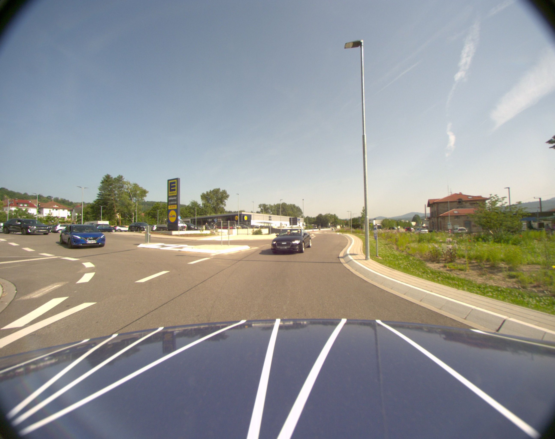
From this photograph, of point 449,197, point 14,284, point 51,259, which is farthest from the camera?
point 449,197

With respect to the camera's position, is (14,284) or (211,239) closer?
(14,284)

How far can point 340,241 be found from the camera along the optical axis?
683 inches

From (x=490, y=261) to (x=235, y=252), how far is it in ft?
37.7

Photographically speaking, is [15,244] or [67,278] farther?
[15,244]

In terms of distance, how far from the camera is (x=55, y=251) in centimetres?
1276

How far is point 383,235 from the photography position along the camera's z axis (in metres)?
19.8

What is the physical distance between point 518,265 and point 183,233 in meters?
31.0

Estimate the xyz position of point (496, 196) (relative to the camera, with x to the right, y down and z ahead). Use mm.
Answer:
(12158, -1380, 10892)

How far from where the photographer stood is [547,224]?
28.5 m

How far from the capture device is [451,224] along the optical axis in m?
48.4

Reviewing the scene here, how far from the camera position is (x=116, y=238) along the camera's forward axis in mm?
21069

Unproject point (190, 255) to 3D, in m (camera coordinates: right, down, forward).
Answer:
(-5.39, 2.05, 11.87)

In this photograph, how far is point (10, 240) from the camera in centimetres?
1544

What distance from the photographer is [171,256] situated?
1165 centimetres

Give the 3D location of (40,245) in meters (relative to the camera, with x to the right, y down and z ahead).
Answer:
(-17.61, 1.78, 14.43)

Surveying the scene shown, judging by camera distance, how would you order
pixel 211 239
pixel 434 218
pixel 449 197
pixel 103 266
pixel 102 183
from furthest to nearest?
1. pixel 102 183
2. pixel 434 218
3. pixel 449 197
4. pixel 211 239
5. pixel 103 266

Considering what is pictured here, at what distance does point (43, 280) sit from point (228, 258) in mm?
6665

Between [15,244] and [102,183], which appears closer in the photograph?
[15,244]

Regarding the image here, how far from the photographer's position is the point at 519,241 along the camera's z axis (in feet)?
32.4

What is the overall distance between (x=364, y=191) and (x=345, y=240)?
12215 mm

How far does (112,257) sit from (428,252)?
16024 millimetres

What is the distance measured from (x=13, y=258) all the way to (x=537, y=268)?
22644 millimetres
